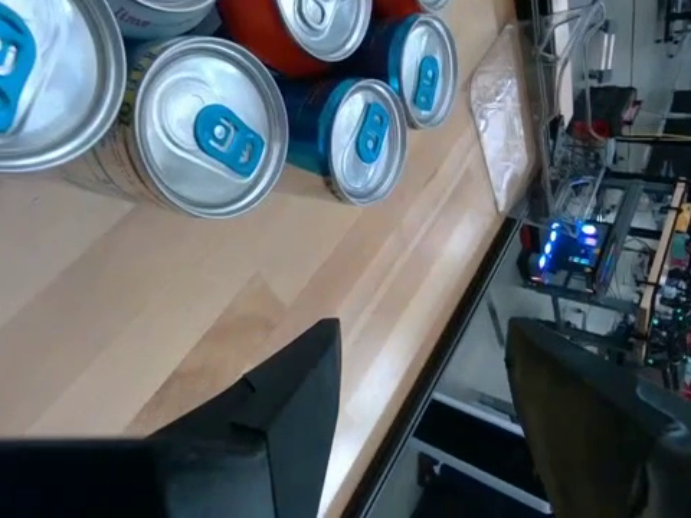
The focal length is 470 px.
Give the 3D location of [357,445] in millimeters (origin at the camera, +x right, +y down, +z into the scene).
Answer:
(14, 195, 488)

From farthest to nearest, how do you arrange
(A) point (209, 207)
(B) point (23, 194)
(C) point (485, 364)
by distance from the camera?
(C) point (485, 364), (B) point (23, 194), (A) point (209, 207)

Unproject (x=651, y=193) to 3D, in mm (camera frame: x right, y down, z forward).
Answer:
(2205, -472, 3192)

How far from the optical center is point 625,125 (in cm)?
297.0

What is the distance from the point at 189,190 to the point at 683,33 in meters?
5.56

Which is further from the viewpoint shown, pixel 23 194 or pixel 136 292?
pixel 136 292

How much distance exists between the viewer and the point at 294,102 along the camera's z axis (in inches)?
7.70

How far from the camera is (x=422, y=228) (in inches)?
19.84

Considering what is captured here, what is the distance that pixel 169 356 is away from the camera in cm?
30.3

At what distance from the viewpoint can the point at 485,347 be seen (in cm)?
281.0

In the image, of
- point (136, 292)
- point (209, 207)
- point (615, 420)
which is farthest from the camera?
point (136, 292)

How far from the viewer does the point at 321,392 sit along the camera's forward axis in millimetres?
81

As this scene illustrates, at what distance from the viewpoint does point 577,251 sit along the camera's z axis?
112.15 inches

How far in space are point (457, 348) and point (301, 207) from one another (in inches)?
13.01

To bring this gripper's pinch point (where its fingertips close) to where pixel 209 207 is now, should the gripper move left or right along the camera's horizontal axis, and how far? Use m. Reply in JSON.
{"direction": "left", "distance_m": 0.060}

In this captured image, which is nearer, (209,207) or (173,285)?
(209,207)

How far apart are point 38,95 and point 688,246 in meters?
3.86

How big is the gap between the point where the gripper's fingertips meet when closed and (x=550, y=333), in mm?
28

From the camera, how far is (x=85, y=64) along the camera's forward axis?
0.12 metres

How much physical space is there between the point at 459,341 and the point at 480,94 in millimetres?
306

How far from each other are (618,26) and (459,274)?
11.726 ft

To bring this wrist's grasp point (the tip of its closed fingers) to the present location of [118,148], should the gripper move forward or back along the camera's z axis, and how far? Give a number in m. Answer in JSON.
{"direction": "forward", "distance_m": 0.023}

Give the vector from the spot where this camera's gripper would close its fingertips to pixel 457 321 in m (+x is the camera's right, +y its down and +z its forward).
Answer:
(0.127, 0.063, 0.491)

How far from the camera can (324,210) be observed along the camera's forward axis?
15.12 inches

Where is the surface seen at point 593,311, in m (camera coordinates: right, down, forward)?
(1.817, 0.385, 3.277)

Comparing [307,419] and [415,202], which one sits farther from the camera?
[415,202]

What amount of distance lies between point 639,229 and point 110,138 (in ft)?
12.46
